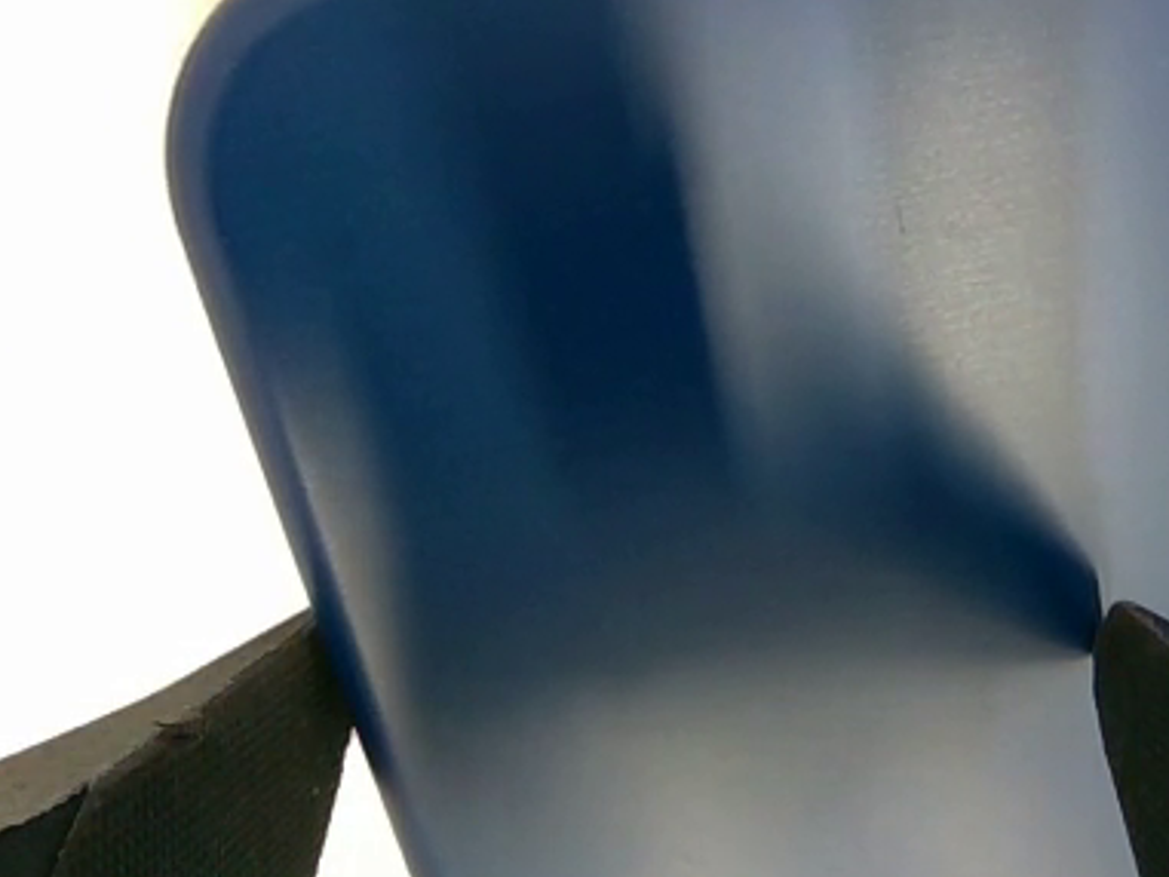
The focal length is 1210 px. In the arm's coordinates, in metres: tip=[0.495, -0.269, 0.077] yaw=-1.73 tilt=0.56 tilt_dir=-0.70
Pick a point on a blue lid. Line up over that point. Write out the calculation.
Blue lid: pixel (765, 289)
Going straight down, the gripper lands at: (724, 635)
Offset right in the picture ≈ 0.001 m
Offset up in the picture ≈ 0.046 m
Picture right, in the arm's axes = (cos(yaw), sin(yaw)) = (cos(-1.73), sin(-1.73)) = (-0.159, -0.987)
Picture up, in the arm's axes = (-sin(yaw), cos(yaw)) = (0.987, -0.159)
Move = offset right × picture right + offset up × picture up = 0.001 × (-0.159, -0.987) + 0.046 × (0.987, -0.159) = (0.045, -0.008) m
Goal = tip + move = (0.495, -0.269) + (0.045, -0.008) = (0.540, -0.277) m
Distance to move = √(0.045² + (-0.008)²) = 0.046 m
Lined up before moving (within 0.02 m)? 0.046 ≥ 0.02, so no
